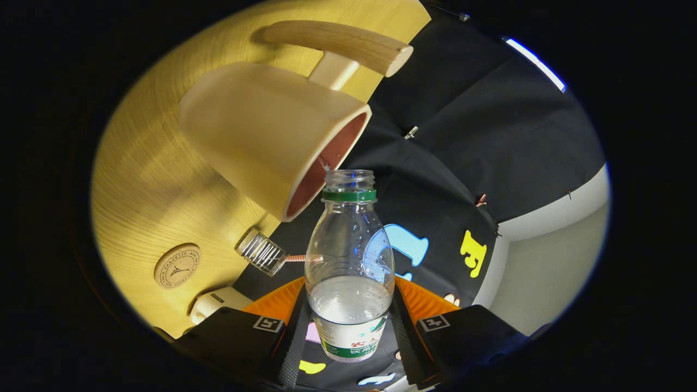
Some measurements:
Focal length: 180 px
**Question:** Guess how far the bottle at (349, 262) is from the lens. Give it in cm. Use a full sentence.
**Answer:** Along the camera's viewing axis, the bottle at (349, 262) is 9.4 centimetres out.

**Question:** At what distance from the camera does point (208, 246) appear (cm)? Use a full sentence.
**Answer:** In camera coordinates, point (208, 246) has a depth of 21.1 centimetres.

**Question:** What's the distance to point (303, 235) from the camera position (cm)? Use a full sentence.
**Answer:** In this image, the depth of point (303, 235) is roughly 65.2 centimetres.

